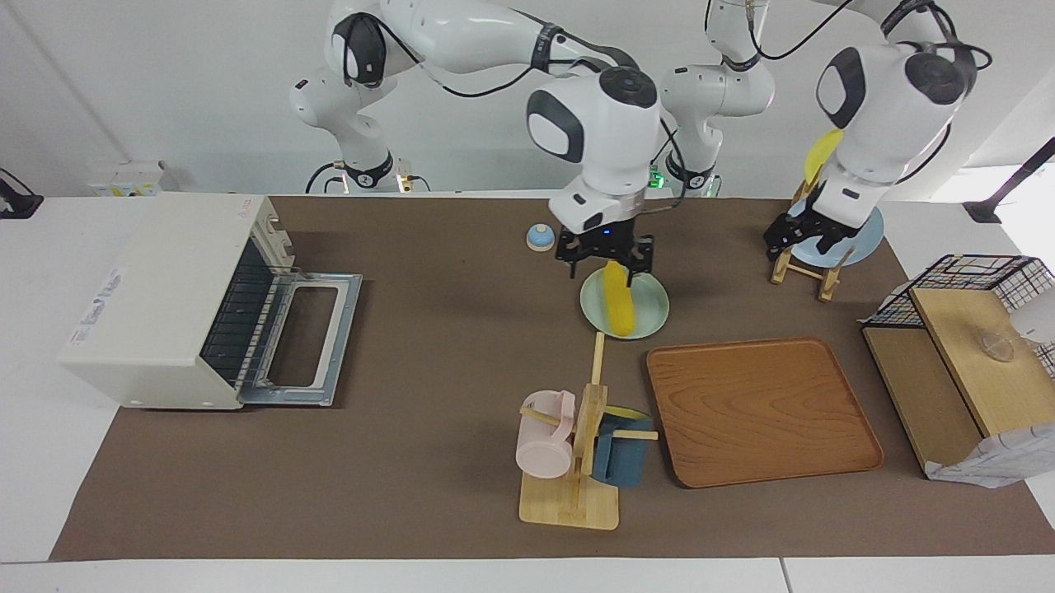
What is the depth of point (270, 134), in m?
1.778
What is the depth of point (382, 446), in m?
0.882
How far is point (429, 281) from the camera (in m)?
1.094
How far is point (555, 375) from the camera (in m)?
0.967
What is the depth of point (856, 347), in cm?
101.6
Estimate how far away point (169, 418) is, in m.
0.901
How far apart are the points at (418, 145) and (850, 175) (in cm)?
149.9
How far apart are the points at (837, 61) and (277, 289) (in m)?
1.022
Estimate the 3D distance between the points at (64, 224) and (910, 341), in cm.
185.0
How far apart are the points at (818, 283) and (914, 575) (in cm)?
55.8
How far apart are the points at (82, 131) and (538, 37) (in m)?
1.861
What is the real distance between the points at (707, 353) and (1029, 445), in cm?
46.0
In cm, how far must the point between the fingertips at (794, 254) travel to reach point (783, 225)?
11.7
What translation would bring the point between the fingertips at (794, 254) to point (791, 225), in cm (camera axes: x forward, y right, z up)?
-9.7, -5.5, 3.6
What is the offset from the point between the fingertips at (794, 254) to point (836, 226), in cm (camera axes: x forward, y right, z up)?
-11.9, -0.1, 3.2
